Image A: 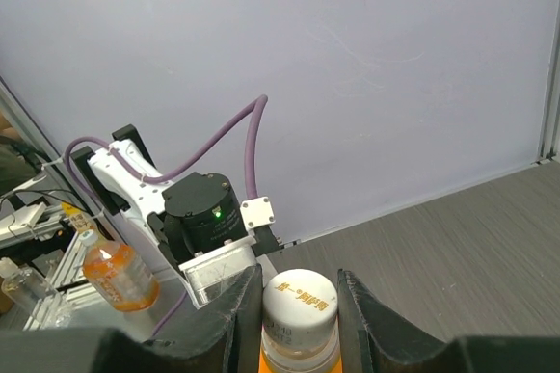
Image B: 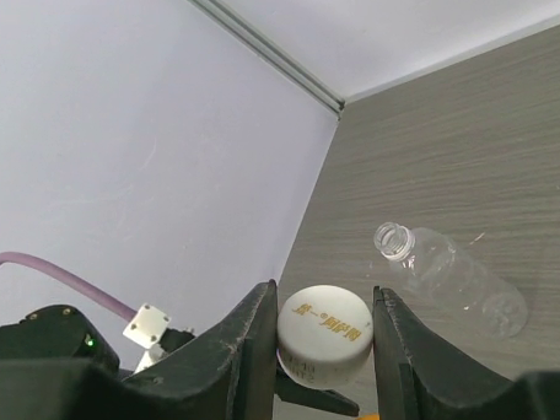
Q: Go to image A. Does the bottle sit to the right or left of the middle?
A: Left.
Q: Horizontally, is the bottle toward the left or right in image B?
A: Right.
